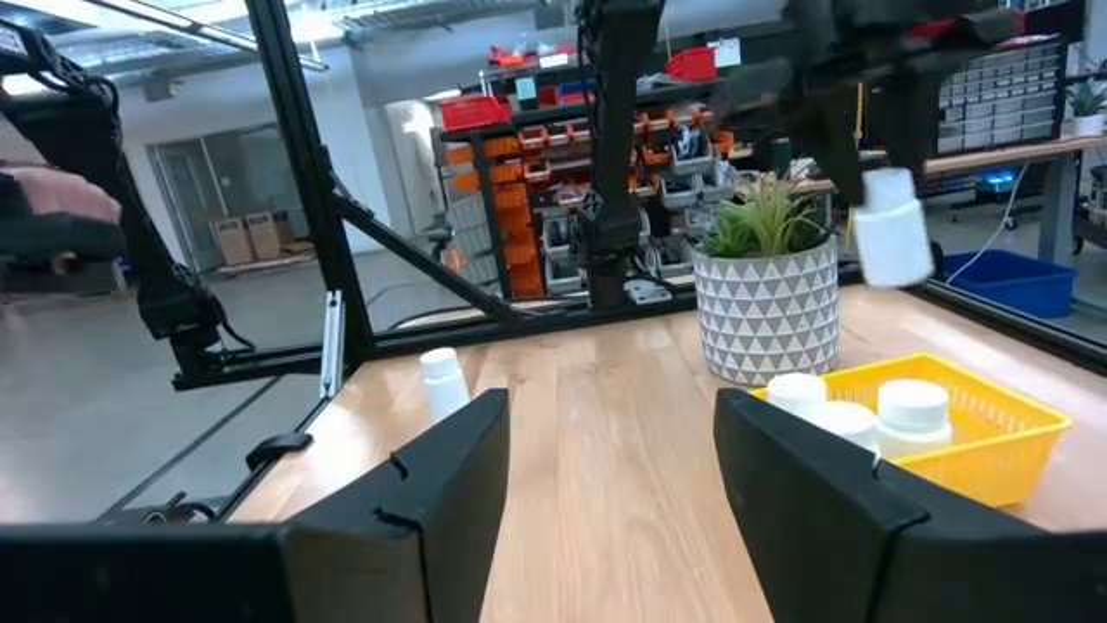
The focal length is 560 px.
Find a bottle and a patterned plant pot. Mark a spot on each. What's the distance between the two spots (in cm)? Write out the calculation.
Bottle: pixel (889, 222), depth ≈ 36.2 cm
Patterned plant pot: pixel (767, 296), depth ≈ 49.8 cm
Gap across the image ≈ 5.4 cm
Depth gap = 49.8 - 36.2 = 13.6 cm
Straight-line distance = sqrt(gap across the image^2 + depth gap^2) = sqrt(5.4^2 + 13.6^2) = 14.6 cm
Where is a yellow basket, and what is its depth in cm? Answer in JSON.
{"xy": [997, 464], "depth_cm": 31.1}
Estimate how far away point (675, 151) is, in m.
2.15
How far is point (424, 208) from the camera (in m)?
5.13
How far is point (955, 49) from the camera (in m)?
0.34
